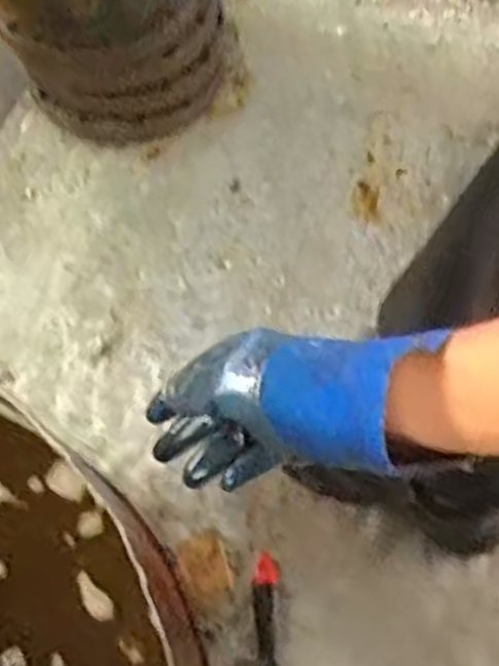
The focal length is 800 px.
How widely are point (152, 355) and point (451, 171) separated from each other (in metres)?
0.47

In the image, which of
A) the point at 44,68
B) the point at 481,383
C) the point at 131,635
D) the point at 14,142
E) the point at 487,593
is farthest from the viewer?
the point at 14,142

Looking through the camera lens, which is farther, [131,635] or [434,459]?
[131,635]

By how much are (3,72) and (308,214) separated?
463 mm

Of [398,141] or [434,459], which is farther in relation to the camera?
[398,141]

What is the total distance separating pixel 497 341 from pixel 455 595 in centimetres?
49.8

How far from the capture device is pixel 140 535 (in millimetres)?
639

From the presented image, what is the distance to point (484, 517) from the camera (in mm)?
831

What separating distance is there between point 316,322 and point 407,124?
32.9 centimetres

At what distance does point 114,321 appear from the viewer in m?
0.95

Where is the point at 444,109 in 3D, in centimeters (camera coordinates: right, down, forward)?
(26.9, -31.0, 107.8)

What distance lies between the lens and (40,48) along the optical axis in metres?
0.94

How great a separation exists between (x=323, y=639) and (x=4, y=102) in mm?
790

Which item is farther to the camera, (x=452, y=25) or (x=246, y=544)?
(x=452, y=25)

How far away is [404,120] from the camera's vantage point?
1084 mm

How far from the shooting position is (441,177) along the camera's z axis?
1049mm

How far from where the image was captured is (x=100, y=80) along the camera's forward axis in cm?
96.0

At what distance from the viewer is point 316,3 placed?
3.698 ft

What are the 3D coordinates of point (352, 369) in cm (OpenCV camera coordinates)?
(5.5, 1.9, 42.0)

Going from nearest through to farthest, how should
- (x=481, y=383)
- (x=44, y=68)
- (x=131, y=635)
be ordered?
(x=481, y=383)
(x=131, y=635)
(x=44, y=68)

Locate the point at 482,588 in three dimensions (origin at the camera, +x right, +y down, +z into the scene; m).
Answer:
(0.239, 0.261, 0.814)

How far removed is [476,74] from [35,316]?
667 millimetres

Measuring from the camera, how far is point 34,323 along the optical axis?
0.96 m
